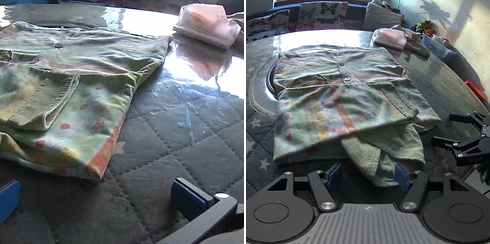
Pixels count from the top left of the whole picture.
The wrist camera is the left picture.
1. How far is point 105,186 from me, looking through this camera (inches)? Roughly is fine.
Around 6 in.
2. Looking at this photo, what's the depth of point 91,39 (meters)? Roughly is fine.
Approximately 0.37 m.
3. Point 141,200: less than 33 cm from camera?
Yes.
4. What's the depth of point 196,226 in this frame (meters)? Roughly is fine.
Depth: 0.07 m.
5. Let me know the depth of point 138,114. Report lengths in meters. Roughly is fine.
0.22 m.
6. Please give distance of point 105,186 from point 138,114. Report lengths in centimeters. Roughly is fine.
Straight line: 9 cm.
